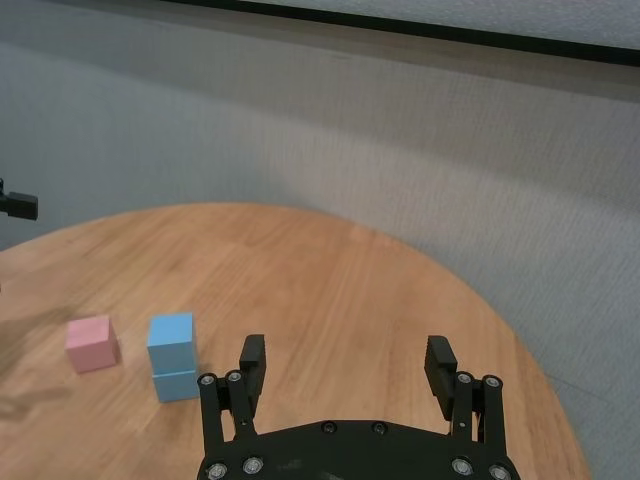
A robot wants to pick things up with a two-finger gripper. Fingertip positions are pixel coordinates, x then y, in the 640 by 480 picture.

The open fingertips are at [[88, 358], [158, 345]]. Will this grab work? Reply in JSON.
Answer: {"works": false, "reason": "finger_hits_object"}

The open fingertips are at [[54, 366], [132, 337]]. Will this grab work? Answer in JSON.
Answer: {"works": true}

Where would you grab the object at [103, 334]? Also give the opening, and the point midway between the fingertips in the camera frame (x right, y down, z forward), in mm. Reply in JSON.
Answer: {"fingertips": [[58, 359], [131, 342]], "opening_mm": 53, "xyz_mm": [-182, 88, 319]}

